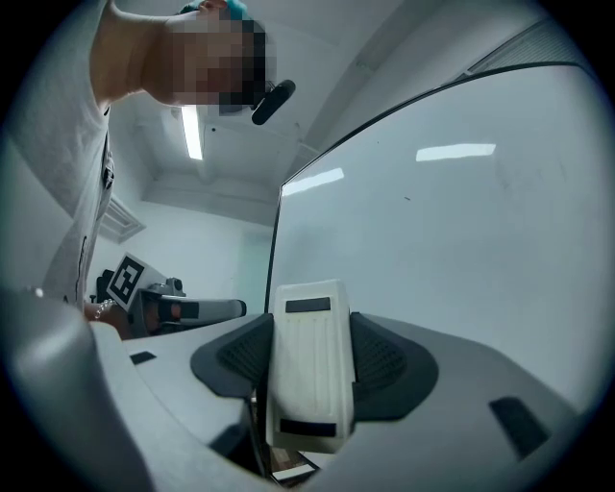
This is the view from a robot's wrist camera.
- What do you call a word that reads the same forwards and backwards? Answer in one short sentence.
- It is called a palindrome.
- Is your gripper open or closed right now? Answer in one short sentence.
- It is closed around something, with its fingers gripping either side.
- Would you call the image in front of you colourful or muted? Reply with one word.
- Muted
- Tell me how far into the scene the spot at (258, 155) sits, measured from the camera. [centimeters] Roughly is fine. Answer in a sentence.
- Along the camera's viewing axis, the spot at (258, 155) is 214 cm out.
- Let me know the depth of the eraser at pixel (310, 365). [centimeters] Roughly is fine. Answer in a sentence.
- From the viewpoint of this photo, the eraser at pixel (310, 365) is 7 cm away.
- Please report the distance between the lens and the spot at (379, 227). [centimeters] Roughly is fine. Answer in a sentence.
- Along the camera's viewing axis, the spot at (379, 227) is 24 cm out.
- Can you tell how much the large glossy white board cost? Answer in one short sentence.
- No, I can't tell its price from a photo.
- What's the distance from my viewpoint to the spot at (232, 200) (centimeters)? Roughly is fine. Answer in a sentence.
- The camera sees the spot at (232, 200) at a depth of 253 cm.
